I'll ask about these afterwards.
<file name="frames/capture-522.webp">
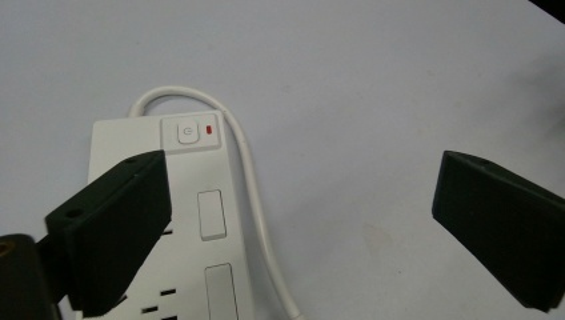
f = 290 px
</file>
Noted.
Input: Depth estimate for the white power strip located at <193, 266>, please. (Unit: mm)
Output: 156mm
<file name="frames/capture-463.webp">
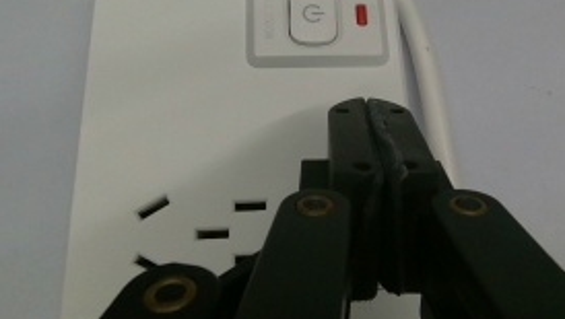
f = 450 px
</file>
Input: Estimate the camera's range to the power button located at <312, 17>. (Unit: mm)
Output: 121mm
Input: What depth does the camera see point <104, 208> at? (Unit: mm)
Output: 114mm
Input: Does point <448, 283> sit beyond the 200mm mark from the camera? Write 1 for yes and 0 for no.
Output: 0
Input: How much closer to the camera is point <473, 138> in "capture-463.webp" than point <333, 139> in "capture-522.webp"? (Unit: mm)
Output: 98mm
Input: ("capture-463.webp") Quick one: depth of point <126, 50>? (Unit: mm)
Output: 123mm
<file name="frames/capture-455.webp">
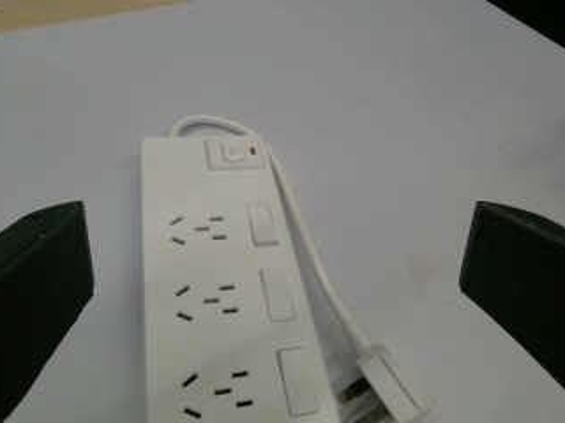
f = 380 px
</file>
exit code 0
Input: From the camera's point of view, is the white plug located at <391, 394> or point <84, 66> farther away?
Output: point <84, 66>
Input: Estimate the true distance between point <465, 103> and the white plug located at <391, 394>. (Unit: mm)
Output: 310mm
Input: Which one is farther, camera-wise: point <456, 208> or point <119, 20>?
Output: point <119, 20>
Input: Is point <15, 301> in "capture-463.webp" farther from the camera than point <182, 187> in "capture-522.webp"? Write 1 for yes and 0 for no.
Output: 0
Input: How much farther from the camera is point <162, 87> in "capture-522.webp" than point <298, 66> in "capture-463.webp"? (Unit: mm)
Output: 110mm
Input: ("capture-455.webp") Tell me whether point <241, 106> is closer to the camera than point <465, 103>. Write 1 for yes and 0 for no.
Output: 1
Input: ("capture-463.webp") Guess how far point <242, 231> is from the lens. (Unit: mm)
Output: 111mm
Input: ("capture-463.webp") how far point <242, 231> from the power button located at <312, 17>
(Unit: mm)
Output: 60mm
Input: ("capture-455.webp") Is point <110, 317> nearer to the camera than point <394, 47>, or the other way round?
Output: point <110, 317>
